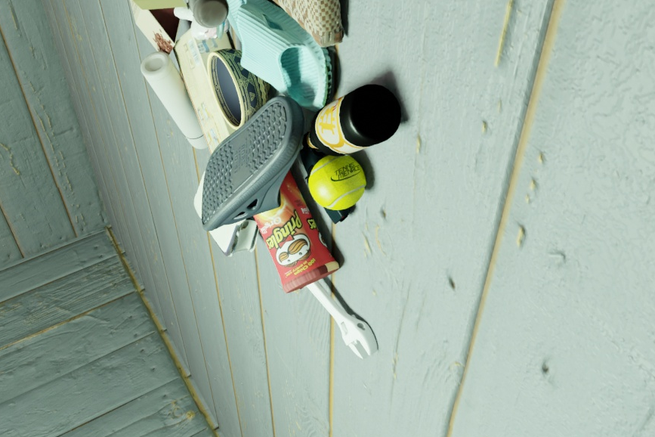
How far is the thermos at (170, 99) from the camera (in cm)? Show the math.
Edges: (148, 55), (207, 147)
True span across the line of sight ≈ 19.2 cm
Span in the image = √((207 - 148)² + (147 - 55)²) = 109 px
Focal length ≈ 690 px
Depth = focal length × true span / span in the image = 690 × 19.2 / 109 = 121.5 cm
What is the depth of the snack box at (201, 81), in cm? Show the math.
Edges: (192, 27), (227, 136)
True span across the line of sight ≈ 18.4 cm
Span in the image = √((227 - 192)² + (136 - 27)²) = 114 px
Depth = focal length × true span / span in the image = 690 × 18.4 / 114 = 111.4 cm
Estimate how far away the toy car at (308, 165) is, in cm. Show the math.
Edges: (304, 147), (344, 219)
True span across the line of sight ≈ 10.6 cm
Span in the image = √((344 - 304)² + (219 - 147)²) = 82 px
Depth = focal length × true span / span in the image = 690 × 10.6 / 82 = 89.2 cm
